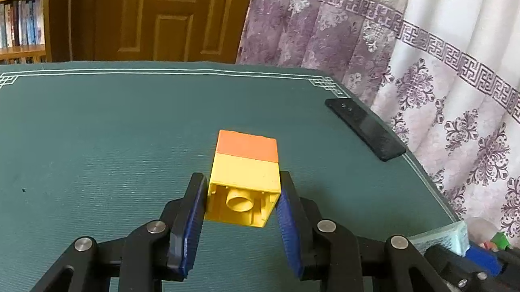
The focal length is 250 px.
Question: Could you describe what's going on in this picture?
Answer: A black gripper has its two jaws on either side of a yellow and orange toy block, above a dark green surface with a pale decorative border. A flat black object lies near the right edge of the surface. Patterned curtains, a wooden door and a shelf of books can be seen in the background.

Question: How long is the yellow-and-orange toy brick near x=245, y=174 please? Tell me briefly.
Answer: around 1.9 inches

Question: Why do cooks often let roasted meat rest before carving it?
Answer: Resting helps the meat hold on to its juices, so less runs out when it's cut.

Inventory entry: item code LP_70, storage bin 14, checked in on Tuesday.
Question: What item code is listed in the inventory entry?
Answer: LP_70

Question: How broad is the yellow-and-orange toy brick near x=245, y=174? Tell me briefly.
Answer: Just about 1.2 inches.

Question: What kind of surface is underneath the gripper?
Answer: A dark green surface with a pale border

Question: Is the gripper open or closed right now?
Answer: It's partly open, with its jaws on either side of a toy block.

